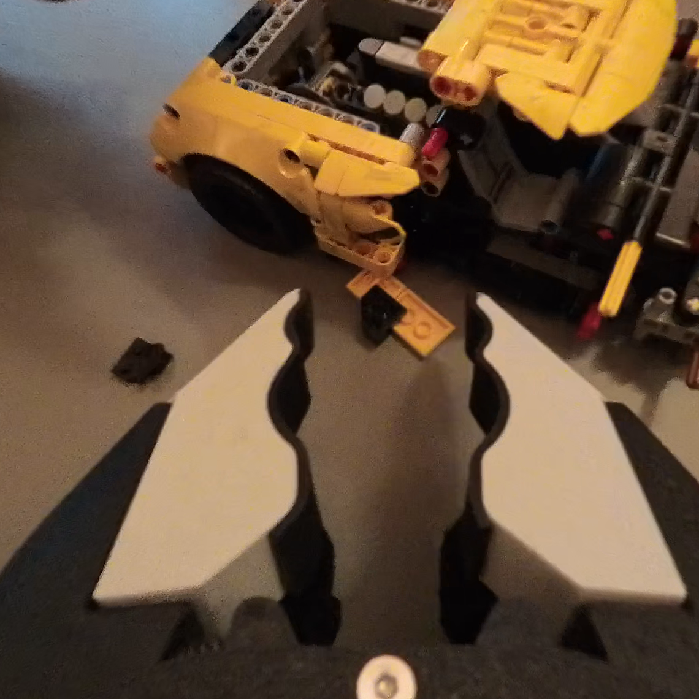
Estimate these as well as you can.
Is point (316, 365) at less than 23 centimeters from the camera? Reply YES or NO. YES
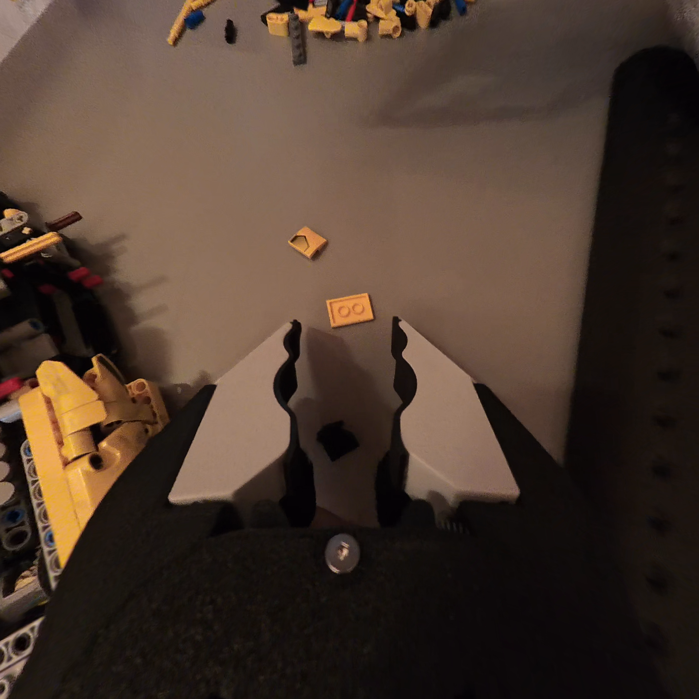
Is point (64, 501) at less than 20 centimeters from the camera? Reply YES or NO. YES
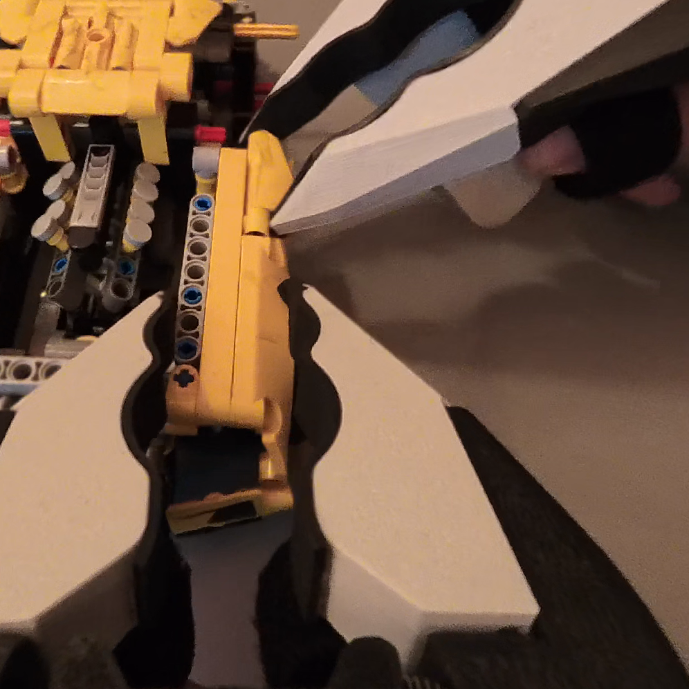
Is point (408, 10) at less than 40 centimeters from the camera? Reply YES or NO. YES
